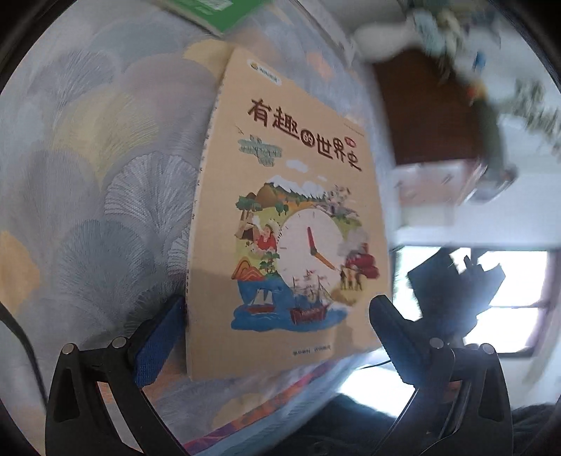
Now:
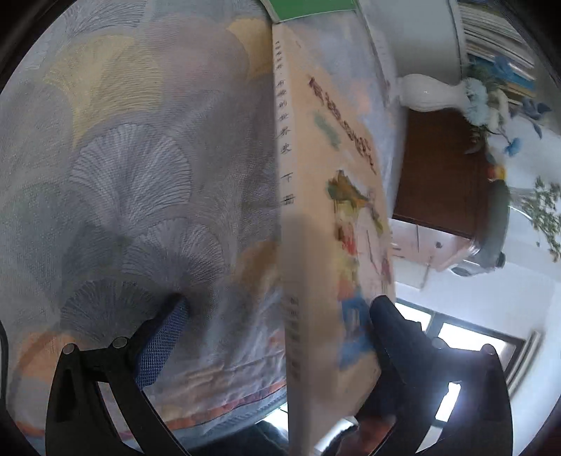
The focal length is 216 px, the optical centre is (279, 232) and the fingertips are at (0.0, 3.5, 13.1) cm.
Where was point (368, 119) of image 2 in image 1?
[334, 88]
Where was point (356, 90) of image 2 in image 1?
[313, 61]
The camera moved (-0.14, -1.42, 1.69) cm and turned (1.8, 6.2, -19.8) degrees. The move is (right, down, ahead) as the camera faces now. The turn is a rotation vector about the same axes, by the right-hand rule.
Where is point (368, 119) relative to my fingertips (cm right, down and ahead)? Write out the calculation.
Same point in image 1: (334, 88)
Lens distortion: too large to triangulate
Depth by eye ≈ 21.5 cm
Right of the camera ≈ 10.6 cm
Down from the camera ≈ -13.4 cm
Offset = (right, down, depth) − fingertips = (10.6, -13.4, 21.5) − (0.0, 3.5, 13.1) = (10.6, -16.9, 8.4) cm
Would the fingertips close on that exact spot? no
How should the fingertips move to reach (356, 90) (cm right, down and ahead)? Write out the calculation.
Same point in image 1: (313, 61)
Lens distortion: too large to triangulate
Depth by eye ≈ 17.9 cm
Right of the camera ≈ 8.1 cm
Down from the camera ≈ -14.8 cm
Offset = (right, down, depth) − fingertips = (8.1, -14.8, 17.9) − (0.0, 3.5, 13.1) = (8.1, -18.3, 4.8) cm
Would the fingertips close on that exact spot? no
